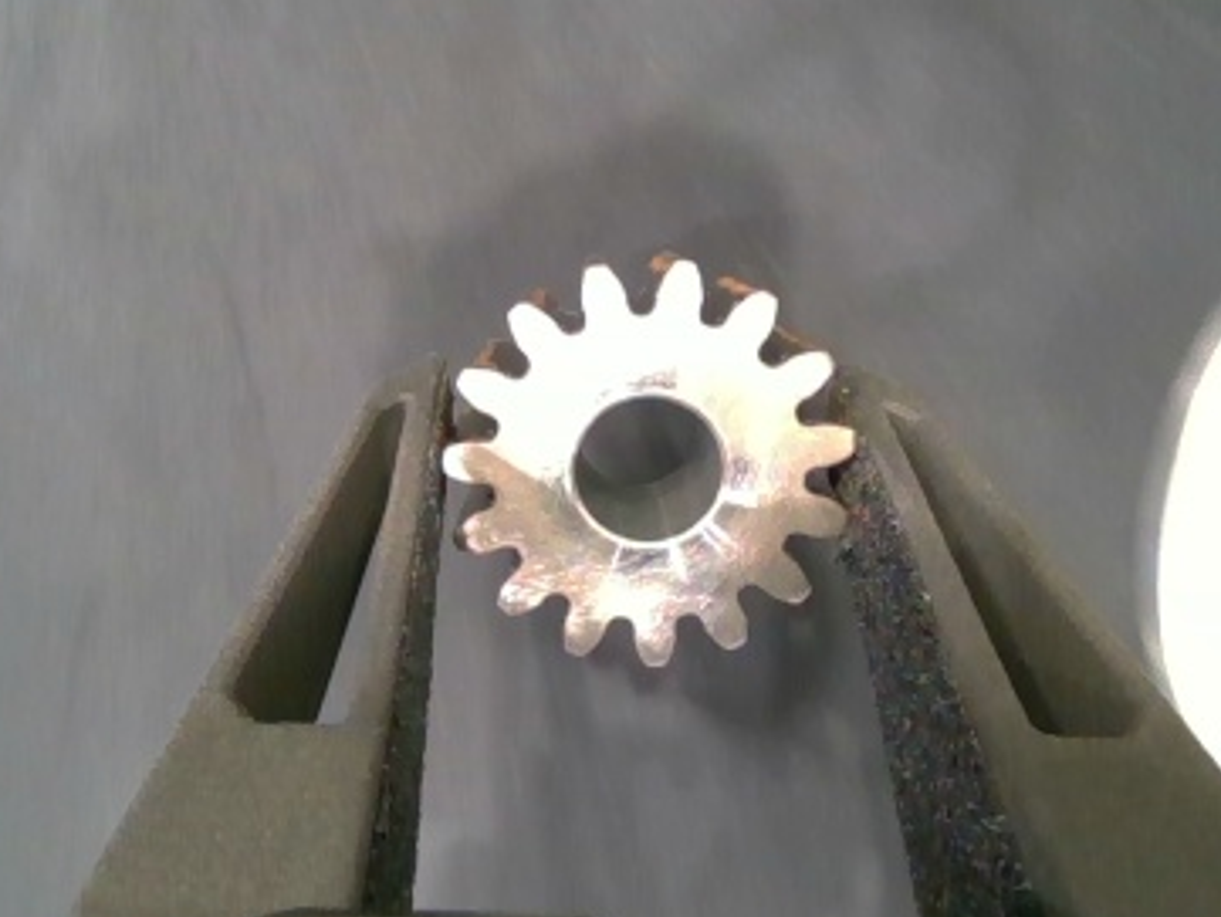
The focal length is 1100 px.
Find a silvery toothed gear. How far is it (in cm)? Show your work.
Location: (647, 549)
Endpoints: (605, 269), (687, 615)
Size in pixels = sqrt((687 - 605)**2 + (615 - 269)**2) = 356 px
True size ~ 3.8 cm
Distance from the camera = focal length * true size / size in pixels = 1100 * 3.8 / 356 = 11.7 cm
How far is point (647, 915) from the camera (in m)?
0.186
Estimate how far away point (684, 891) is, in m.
0.185
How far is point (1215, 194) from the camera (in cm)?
16.5
